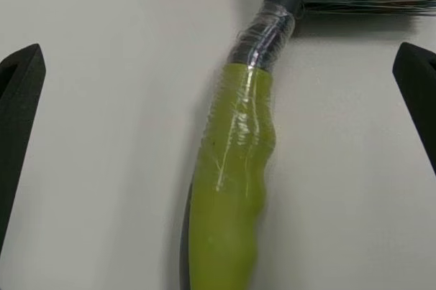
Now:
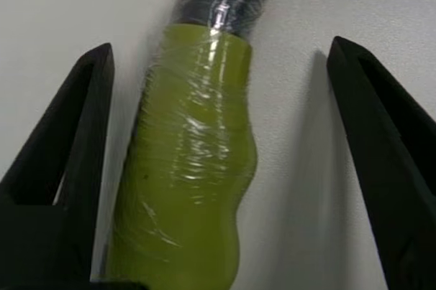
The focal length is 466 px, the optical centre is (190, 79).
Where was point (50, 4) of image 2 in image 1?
[148, 75]
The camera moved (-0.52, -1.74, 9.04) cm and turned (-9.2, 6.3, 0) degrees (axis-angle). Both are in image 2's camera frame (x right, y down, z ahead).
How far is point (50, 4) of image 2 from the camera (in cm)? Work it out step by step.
Match in image 1: (148, 75)
Lens distortion: small
Without the rotation = (148, 75) rotated by (9.2, -6.3, 0) degrees = (94, -1)
Shift in x = 94 - 50 = 44 px
Pixels from centre = 94 - 190 = -96 px
Depth = (focal length * move right - pixels from centre * move ahead) / shift = (466 * (-0.52) - (-96) * 9.04) / 44 = (-242.32 - (-867.84)) / 44 = 625.52 / 44 = 14.2 cm
